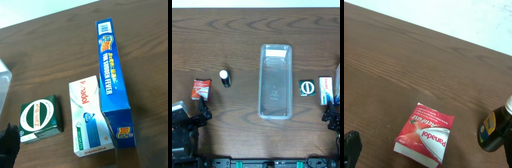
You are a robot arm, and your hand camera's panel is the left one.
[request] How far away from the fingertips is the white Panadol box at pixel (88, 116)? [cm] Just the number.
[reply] 12.2
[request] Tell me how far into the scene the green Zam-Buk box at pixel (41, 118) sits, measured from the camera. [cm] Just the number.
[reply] 23.2
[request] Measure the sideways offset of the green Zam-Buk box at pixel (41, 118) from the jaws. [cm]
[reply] left by 8.2
